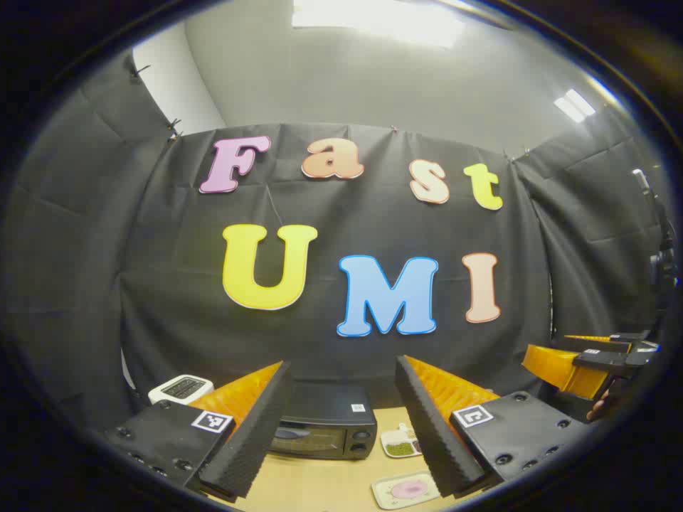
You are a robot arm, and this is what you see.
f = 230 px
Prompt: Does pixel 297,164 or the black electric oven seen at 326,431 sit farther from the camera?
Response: pixel 297,164

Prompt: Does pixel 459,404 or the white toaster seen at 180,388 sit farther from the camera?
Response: the white toaster seen at 180,388

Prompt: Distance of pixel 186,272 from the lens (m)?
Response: 0.718 metres

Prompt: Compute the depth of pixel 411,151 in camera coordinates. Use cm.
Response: 88.5 centimetres

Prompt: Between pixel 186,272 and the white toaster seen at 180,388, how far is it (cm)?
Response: 48.9 centimetres

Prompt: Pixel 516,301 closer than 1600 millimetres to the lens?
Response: yes

